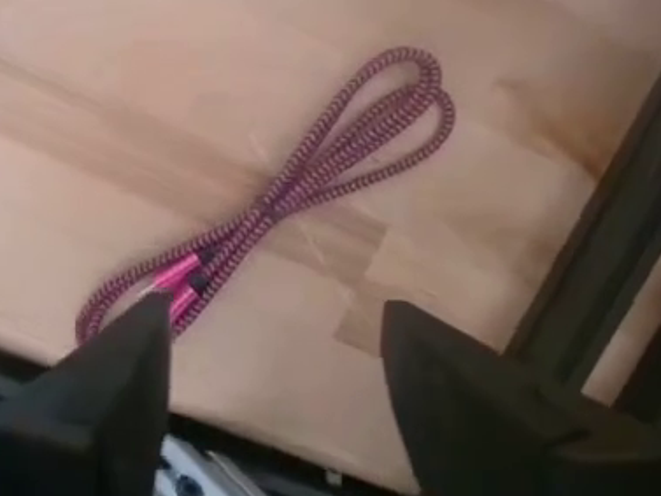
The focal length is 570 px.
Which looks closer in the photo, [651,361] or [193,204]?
[193,204]

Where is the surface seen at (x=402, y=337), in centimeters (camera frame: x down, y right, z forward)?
(1.5, 1.1, 9.8)

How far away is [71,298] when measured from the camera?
0.635 feet

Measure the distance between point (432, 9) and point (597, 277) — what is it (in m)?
0.12

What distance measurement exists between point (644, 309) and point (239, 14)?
19.1cm

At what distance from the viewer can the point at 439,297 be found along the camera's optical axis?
227 mm

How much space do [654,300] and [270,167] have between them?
0.526 ft

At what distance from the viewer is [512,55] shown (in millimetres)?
206

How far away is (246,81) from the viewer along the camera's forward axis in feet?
0.61

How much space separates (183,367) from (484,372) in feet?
0.51

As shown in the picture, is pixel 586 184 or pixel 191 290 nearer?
pixel 191 290

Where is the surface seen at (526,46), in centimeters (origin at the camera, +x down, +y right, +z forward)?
(-7.0, 6.7, 20.6)

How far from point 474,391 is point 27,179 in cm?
16.2

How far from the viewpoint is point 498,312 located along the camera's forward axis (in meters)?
0.23

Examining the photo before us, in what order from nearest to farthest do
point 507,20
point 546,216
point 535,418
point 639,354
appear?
point 535,418
point 507,20
point 546,216
point 639,354

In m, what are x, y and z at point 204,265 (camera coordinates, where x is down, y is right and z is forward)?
(0.006, -0.045, 0.196)

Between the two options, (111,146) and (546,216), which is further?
(546,216)

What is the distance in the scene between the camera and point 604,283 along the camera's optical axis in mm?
226

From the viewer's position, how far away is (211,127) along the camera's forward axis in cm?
18.8

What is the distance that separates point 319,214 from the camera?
0.21 meters

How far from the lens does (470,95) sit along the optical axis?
20.6 cm

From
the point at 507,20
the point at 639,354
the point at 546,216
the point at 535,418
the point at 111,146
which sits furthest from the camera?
the point at 639,354

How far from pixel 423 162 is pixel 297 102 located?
0.166 feet
